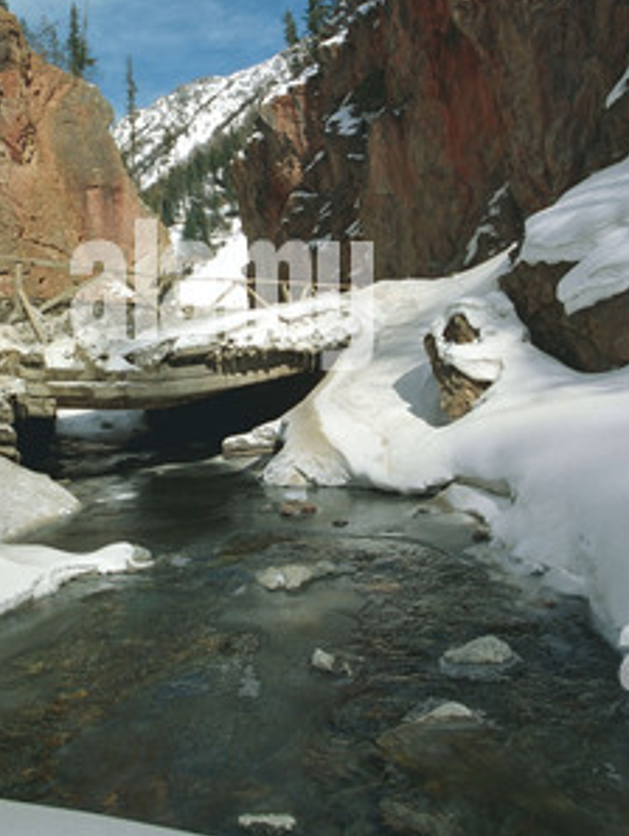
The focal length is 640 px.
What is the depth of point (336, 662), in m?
4.46
